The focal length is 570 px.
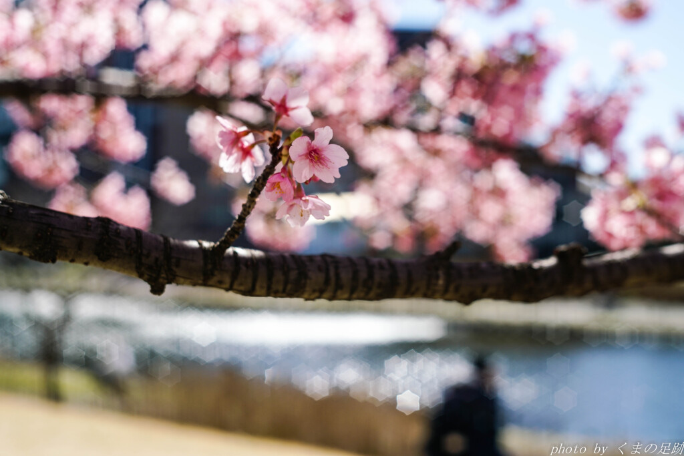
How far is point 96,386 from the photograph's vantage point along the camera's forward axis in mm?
10078

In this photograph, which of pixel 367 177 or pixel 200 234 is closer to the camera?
pixel 367 177

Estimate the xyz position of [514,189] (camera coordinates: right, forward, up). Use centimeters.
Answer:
(274, 916, 62)

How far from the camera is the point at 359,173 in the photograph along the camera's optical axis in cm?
689

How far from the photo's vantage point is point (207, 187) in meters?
31.1

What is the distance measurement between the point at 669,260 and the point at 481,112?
12.1ft

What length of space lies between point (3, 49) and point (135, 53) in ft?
9.00

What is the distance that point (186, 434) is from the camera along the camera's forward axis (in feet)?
26.0

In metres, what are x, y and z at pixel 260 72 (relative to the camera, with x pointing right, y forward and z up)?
(-0.85, 5.95, 1.61)

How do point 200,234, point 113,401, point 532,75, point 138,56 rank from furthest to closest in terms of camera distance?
point 200,234 > point 113,401 > point 138,56 > point 532,75

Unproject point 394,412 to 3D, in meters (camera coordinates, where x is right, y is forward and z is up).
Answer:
(0.72, 7.89, -2.55)

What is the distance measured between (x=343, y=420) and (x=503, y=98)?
4677mm

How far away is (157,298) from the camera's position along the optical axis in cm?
2181

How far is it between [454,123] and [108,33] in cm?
427

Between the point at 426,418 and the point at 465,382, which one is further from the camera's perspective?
the point at 426,418

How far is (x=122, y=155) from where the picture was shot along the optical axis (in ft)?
28.5

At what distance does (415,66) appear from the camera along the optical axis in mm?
6258

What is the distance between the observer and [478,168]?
7.48 m

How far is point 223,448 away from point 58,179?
478 centimetres

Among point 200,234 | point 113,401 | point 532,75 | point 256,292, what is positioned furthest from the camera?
point 200,234

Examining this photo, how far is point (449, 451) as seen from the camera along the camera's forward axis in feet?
18.0

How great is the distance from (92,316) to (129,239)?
64.0 feet

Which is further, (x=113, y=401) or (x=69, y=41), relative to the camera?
(x=113, y=401)
